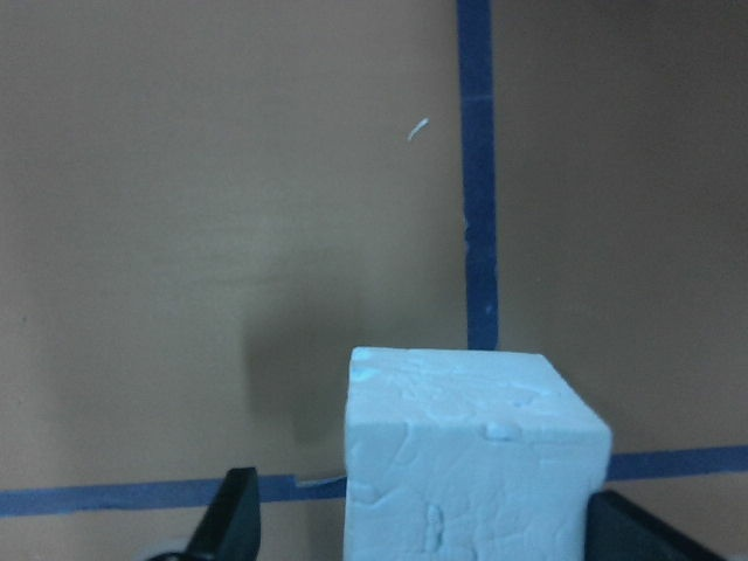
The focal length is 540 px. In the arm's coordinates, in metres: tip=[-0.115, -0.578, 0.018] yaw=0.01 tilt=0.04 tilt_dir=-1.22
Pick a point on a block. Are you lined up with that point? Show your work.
Block: at (475, 456)
Going straight down, the gripper lands at: (419, 477)
Error right in the picture ≈ 0.009 m
Error up in the picture ≈ 0.025 m
Picture right, in the arm's axes = (cos(yaw), sin(yaw)) = (cos(0.01), sin(0.01)) = (1.000, 0.010)
Picture up, in the arm's axes = (-sin(yaw), cos(yaw)) = (-0.010, 1.000)
Move = error right × picture right + error up × picture up = 0.009 × (1.000, 0.010) + 0.025 × (-0.010, 1.000) = (0.009, 0.025) m
Target = tip + move = (-0.115, -0.578) + (0.009, 0.025) = (-0.106, -0.553) m
Distance to move = √(0.009² + 0.025²) = 0.027 m
Lined up (within 0.02 m)? 0.027 ≥ 0.02, so no
